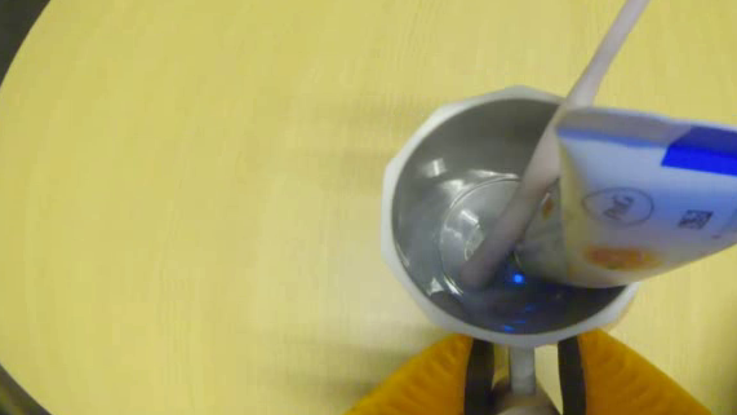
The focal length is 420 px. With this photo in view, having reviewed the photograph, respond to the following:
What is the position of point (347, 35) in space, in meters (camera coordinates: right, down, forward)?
(-0.026, -0.157, 0.318)

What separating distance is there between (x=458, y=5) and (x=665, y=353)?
0.349m

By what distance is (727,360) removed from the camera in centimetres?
19.3

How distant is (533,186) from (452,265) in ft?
0.170

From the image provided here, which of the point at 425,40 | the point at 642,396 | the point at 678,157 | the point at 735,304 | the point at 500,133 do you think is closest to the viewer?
the point at 678,157

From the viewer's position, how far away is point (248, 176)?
300 mm

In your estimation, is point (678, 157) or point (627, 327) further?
point (627, 327)

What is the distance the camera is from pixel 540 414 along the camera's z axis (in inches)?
4.07

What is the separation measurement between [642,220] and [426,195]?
0.100 m

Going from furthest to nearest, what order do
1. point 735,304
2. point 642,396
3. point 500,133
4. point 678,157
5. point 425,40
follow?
point 425,40 > point 735,304 > point 500,133 > point 642,396 > point 678,157

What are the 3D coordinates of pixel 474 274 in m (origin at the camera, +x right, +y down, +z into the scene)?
(0.037, 0.028, 0.144)

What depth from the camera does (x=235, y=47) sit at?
33.7 cm

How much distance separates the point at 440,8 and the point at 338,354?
311 mm

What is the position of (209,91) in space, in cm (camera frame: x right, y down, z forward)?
(-14.5, -10.3, 32.9)

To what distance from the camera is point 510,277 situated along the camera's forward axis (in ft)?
0.485

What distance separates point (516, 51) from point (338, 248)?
0.215m

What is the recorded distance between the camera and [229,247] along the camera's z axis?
0.288m

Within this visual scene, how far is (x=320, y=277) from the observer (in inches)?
10.66

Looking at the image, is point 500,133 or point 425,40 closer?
point 500,133

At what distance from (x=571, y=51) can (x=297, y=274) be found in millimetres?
282

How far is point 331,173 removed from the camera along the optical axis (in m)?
0.288

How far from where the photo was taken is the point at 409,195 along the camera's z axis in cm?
14.4

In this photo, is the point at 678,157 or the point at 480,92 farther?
the point at 480,92
